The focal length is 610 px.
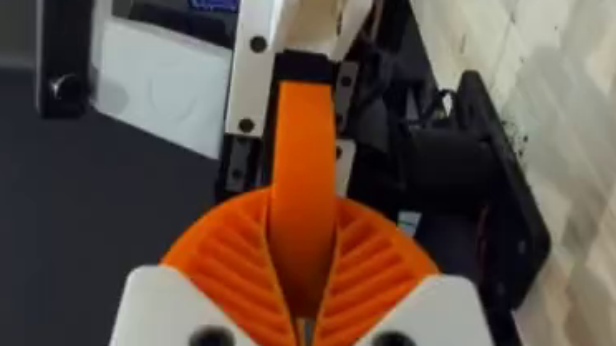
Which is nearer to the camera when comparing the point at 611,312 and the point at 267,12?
the point at 267,12

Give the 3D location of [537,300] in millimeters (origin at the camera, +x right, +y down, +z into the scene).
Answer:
(140, 78, 377)

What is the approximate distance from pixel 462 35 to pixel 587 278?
0.953ft

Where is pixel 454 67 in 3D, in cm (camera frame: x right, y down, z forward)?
(13.7, -9.9, 57.4)

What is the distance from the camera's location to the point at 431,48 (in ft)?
2.150

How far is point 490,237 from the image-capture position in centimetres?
42.9

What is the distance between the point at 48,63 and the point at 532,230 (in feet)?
0.993

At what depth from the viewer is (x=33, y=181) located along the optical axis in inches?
99.76

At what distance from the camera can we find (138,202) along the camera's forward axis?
8.204 ft

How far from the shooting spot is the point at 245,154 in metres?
0.306

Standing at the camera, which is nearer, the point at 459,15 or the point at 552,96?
the point at 552,96

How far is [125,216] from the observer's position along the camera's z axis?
8.027ft

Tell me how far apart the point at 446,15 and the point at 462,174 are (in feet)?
0.797

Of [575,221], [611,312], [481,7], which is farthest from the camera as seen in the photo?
[481,7]

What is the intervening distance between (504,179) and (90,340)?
193.8cm

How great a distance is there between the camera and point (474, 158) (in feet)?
1.414

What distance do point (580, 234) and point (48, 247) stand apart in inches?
90.14

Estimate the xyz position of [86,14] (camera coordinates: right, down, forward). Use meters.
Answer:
(-0.123, -0.089, 0.332)

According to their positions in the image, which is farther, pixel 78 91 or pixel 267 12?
pixel 78 91

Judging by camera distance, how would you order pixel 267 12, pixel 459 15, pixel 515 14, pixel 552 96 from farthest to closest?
pixel 459 15 > pixel 515 14 > pixel 552 96 > pixel 267 12

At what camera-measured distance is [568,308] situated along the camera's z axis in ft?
1.119

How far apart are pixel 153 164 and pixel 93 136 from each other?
33.9 centimetres

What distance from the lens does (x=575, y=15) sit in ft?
1.178
